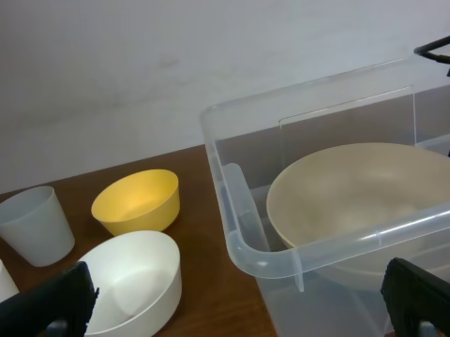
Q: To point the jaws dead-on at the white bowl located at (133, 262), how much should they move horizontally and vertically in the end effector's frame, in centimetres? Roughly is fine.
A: 12 cm left, 17 cm down.
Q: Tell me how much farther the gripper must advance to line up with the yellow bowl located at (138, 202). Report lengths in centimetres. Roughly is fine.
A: Approx. 31 cm.
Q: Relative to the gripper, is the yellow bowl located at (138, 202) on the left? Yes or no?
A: Yes.
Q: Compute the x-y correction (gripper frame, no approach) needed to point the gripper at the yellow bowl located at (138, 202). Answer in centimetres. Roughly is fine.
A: 15 cm left, 17 cm down.
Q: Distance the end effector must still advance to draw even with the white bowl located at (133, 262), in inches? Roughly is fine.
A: Approx. 7 in.
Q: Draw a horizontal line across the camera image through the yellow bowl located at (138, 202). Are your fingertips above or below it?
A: Below.
